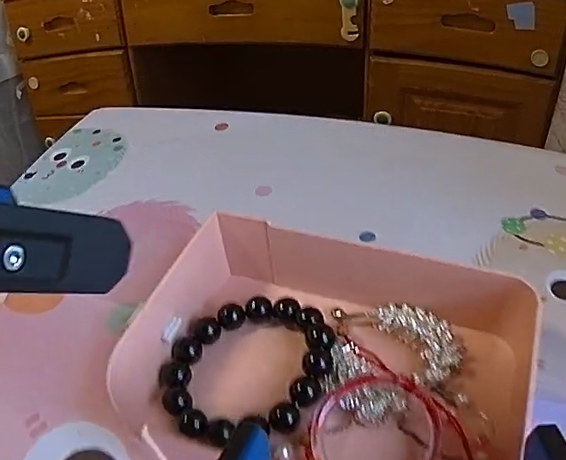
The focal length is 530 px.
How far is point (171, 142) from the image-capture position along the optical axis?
18.17 inches

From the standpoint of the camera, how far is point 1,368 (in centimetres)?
28.7

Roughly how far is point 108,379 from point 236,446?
12.6 centimetres

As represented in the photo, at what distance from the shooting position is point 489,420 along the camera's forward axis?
0.221 meters

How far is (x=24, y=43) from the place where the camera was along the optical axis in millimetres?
1081

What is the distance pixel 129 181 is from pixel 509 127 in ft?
2.350

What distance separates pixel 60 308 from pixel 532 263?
0.306 metres

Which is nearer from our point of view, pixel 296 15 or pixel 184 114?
pixel 184 114

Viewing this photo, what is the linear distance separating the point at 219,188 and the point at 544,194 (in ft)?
0.804

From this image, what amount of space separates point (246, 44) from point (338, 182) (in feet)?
2.211

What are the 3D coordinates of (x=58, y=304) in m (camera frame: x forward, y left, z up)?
(0.323, 0.150, -0.044)

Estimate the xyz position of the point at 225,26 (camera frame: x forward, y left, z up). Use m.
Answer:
(0.939, 0.120, 0.384)

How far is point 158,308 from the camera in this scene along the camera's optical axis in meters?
0.250

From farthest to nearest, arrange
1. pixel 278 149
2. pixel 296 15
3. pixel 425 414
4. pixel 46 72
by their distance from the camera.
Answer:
pixel 46 72
pixel 296 15
pixel 278 149
pixel 425 414

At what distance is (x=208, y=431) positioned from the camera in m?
0.229

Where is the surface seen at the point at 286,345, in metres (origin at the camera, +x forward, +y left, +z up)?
(0.273, -0.001, -0.061)

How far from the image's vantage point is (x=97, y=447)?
0.240 m

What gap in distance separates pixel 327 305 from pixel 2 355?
210 millimetres

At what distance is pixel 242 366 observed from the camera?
266 mm

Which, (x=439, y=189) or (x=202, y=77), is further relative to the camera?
(x=202, y=77)

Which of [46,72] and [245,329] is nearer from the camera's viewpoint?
[245,329]

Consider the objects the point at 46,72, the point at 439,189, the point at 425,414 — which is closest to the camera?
the point at 425,414

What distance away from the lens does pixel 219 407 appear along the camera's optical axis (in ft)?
0.816
